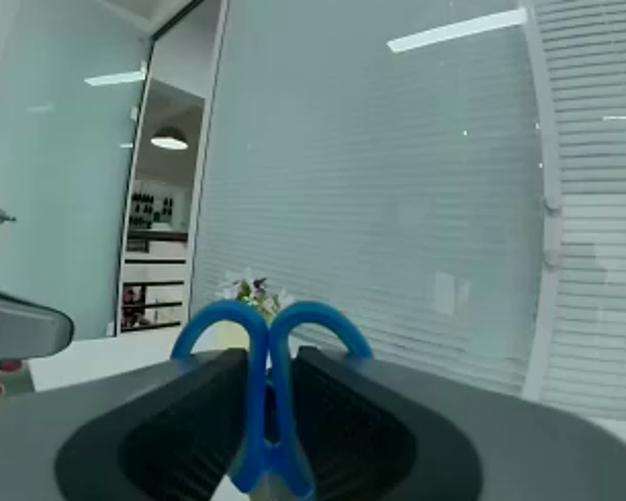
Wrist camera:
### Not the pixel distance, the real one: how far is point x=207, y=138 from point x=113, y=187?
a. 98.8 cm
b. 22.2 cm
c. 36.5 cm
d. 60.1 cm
a. 98.8 cm

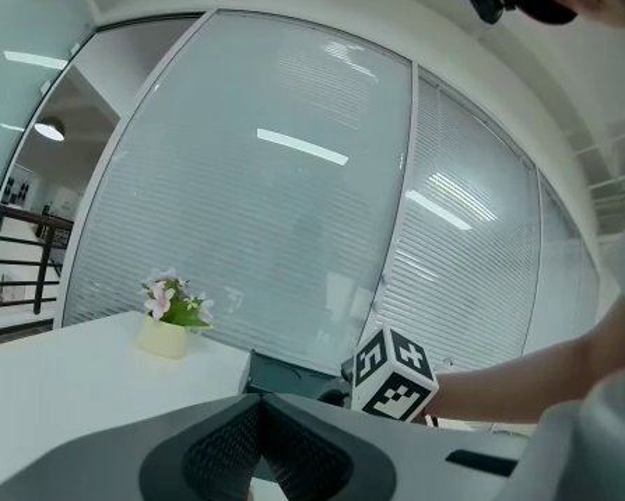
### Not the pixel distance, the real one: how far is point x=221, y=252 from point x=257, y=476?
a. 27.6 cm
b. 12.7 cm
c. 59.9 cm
c. 59.9 cm

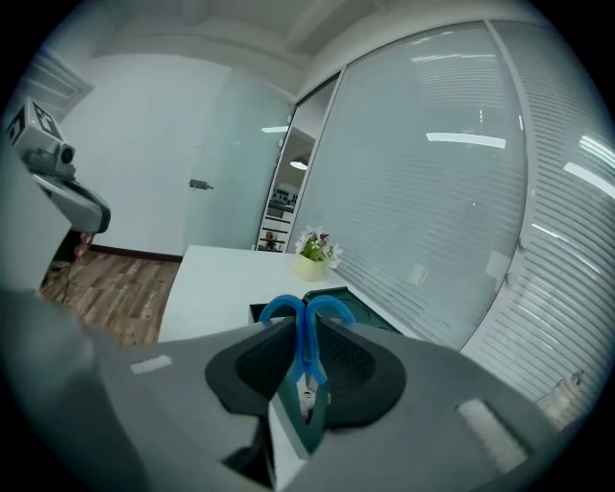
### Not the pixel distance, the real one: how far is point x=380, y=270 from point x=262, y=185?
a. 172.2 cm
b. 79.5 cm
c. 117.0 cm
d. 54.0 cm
a. 172.2 cm

